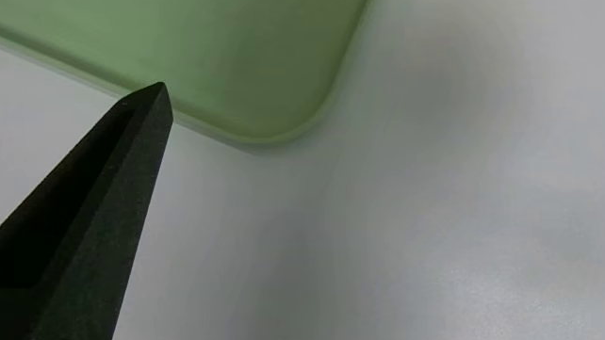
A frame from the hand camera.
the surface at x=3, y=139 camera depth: 28 cm
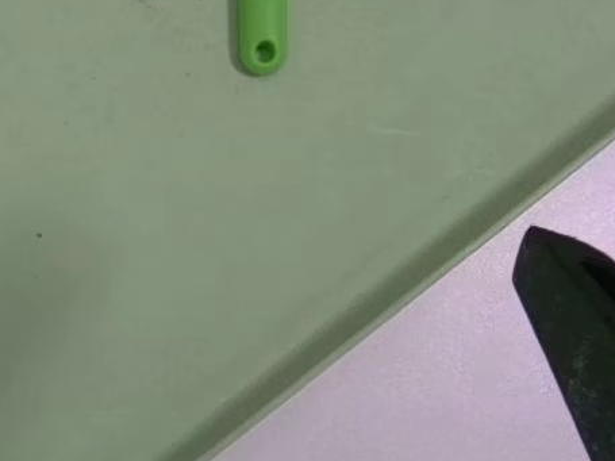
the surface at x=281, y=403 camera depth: 27 cm
